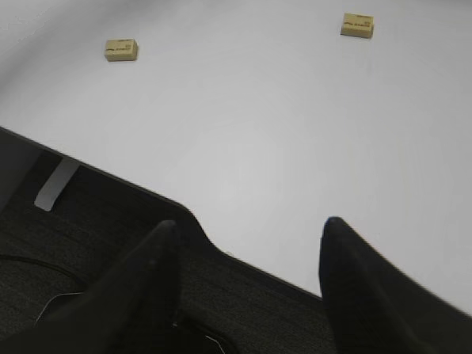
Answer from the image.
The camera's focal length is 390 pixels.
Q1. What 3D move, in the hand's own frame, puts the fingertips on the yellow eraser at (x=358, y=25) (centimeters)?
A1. Right: 12.1 centimeters; up: 3.8 centimeters; forward: 34.0 centimeters.

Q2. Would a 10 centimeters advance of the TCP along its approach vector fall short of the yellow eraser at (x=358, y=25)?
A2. Yes.

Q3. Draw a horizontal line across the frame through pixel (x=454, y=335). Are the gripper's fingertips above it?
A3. Yes.

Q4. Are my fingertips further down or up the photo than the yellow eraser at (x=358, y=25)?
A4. Down.

